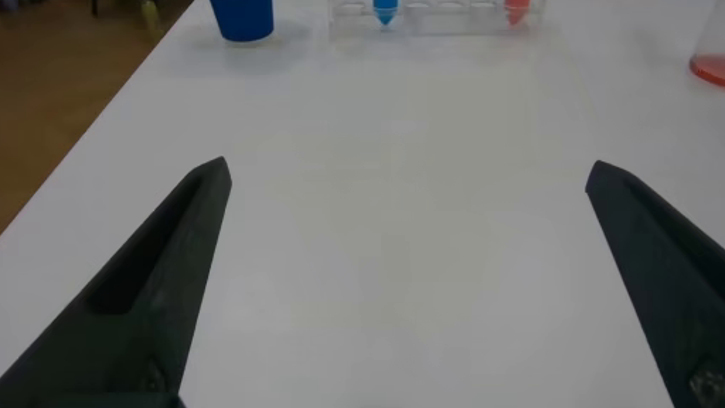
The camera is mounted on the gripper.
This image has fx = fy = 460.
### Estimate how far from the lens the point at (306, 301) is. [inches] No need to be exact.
10 in

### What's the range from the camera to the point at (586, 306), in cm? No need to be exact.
26 cm

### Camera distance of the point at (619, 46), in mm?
485 mm

